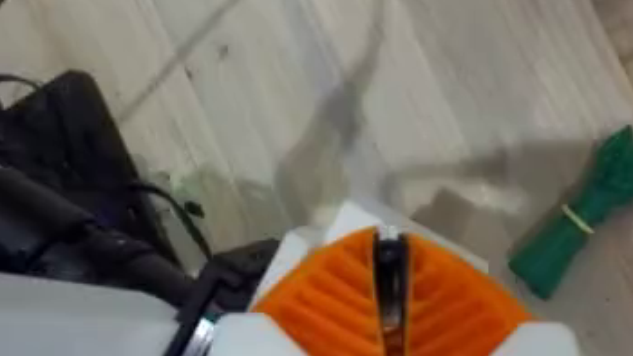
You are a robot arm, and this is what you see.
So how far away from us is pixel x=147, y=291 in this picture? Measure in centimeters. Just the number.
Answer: 21.8
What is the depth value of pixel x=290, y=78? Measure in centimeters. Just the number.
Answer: 40.3
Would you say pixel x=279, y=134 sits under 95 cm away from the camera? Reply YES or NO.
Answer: YES
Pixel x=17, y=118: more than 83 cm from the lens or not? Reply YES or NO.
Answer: NO
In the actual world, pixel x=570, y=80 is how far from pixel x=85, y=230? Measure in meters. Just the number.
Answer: 0.256
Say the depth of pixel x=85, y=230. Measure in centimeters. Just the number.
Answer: 23.4
